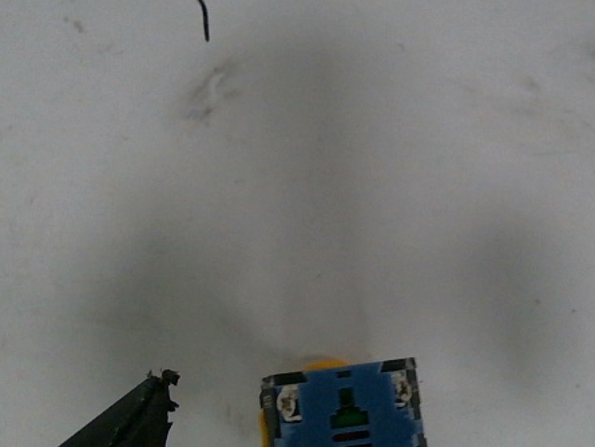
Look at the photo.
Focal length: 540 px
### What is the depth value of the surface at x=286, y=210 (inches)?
7.8 inches

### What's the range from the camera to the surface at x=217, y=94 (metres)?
0.214 metres

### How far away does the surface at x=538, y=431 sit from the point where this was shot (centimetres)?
17.2 centimetres

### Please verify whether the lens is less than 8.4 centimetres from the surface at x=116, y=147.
nope

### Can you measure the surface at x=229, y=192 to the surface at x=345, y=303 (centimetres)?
5.9 centimetres

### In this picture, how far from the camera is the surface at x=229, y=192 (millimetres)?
201 millimetres

